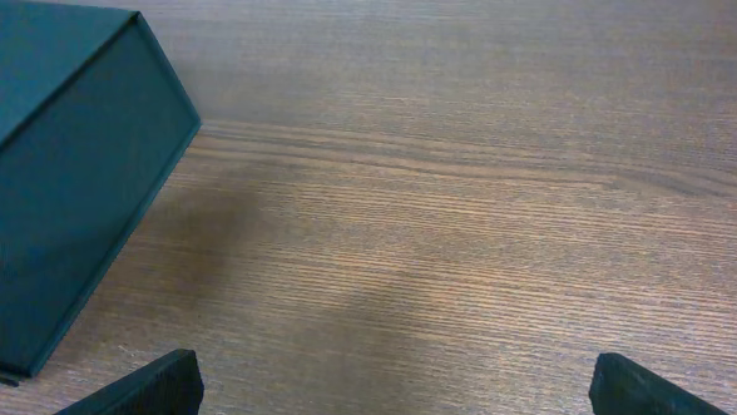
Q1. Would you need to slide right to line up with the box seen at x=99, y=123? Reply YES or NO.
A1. NO.

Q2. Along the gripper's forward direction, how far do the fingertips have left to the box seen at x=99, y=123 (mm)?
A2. 138 millimeters.

